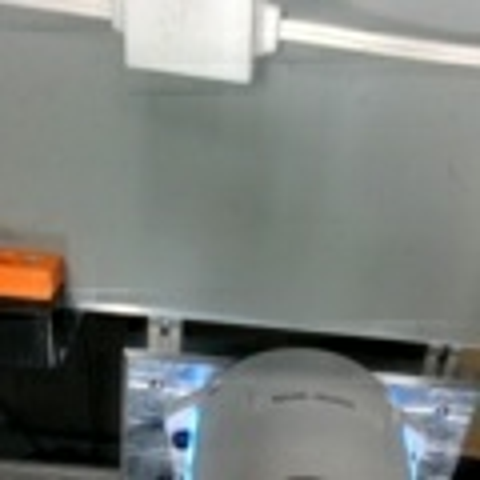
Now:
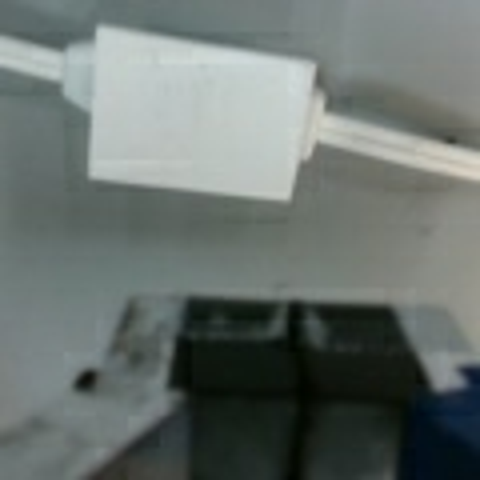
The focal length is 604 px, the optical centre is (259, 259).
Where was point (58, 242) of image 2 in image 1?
[109, 139]
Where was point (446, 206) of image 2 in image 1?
[371, 79]
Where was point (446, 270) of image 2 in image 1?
[378, 128]
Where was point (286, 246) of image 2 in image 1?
[266, 123]
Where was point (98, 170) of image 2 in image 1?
[134, 67]
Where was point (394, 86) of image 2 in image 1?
out of view
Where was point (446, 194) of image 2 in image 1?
[369, 70]
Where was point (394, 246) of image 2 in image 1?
[340, 114]
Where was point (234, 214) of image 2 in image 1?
[227, 103]
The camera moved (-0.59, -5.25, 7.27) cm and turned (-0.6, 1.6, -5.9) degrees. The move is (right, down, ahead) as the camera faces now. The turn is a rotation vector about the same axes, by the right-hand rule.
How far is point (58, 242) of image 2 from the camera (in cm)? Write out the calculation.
Same point in image 1: (109, 139)
Lens distortion: small
With the camera's turn undone = (109, 139) rotated by (0.6, -1.6, 5.9) degrees = (104, 116)
Disparity in y = 116 - 242 = -126 px
Pixels from centre = 116 - 259 = -143 px
Depth = (focal length * move down - pixels from centre * move ahead) / disparity = (604 * (-5.25) - (-143) * 7.27) / (-126) = (-3171 - (-1039.61)) / (-126) = -2131.39 / (-126) = 16.9 cm
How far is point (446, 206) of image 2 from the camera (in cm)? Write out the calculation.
Same point in image 1: (371, 79)
Lens distortion: small
With the camera's turn undone = (371, 79) rotated by (0.6, -1.6, 5.9) degrees = (372, 85)
Disparity in y = 85 - 206 = -121 px
Pixels from centre = 85 - 259 = -174 px
Depth = (focal length * move down - pixels from centre * move ahead) / disparity = (604 * (-5.25) - (-174) * 7.27) / (-121) = (-3171 - (-1264.98)) / (-121) = -1906.02 / (-121) = 15.8 cm
